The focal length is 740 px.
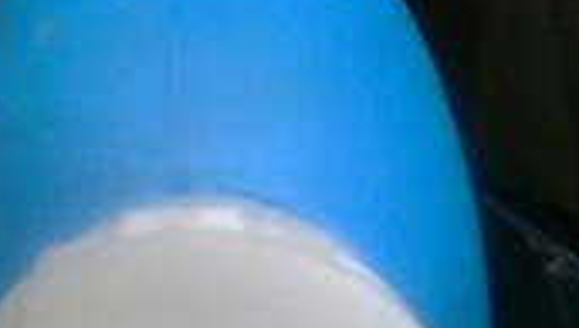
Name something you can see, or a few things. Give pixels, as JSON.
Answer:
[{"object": "white cap", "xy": [218, 228]}]

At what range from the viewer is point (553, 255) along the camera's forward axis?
0.08 metres

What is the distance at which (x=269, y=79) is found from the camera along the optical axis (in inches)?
2.93

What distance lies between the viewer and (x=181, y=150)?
70mm

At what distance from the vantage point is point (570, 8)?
3.77 inches

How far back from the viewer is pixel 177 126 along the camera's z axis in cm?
7.0
